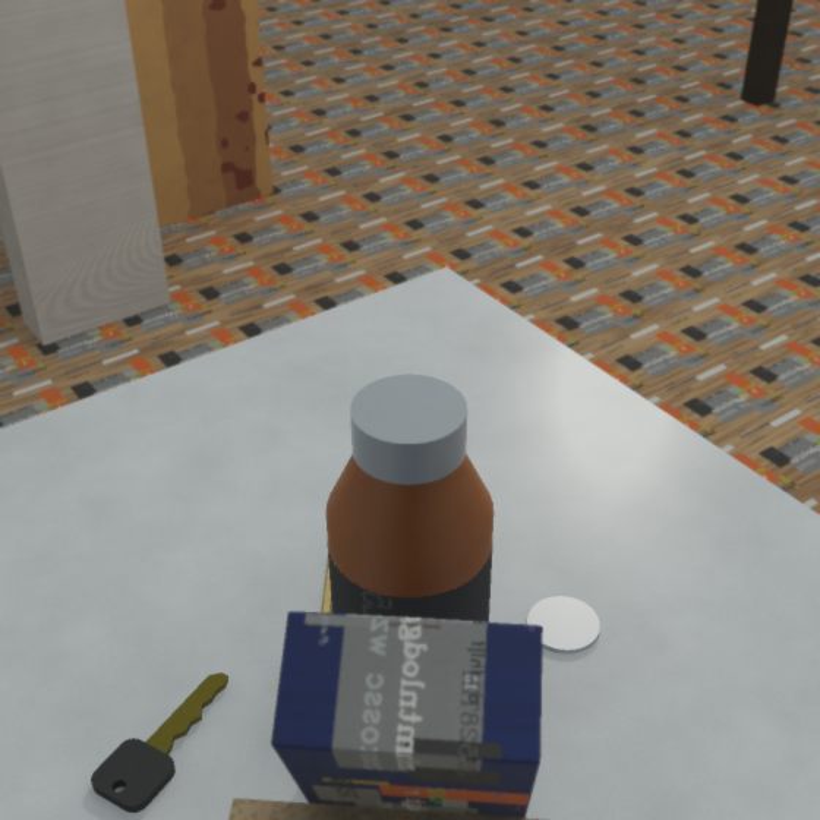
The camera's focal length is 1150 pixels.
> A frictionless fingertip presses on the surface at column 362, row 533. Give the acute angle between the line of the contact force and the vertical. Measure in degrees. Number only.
66
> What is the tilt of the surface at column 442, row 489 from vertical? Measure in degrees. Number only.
24
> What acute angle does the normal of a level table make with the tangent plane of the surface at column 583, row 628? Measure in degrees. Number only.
90
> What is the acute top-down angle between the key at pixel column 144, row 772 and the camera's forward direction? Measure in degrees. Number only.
31
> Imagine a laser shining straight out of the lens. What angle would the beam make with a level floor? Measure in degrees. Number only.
36
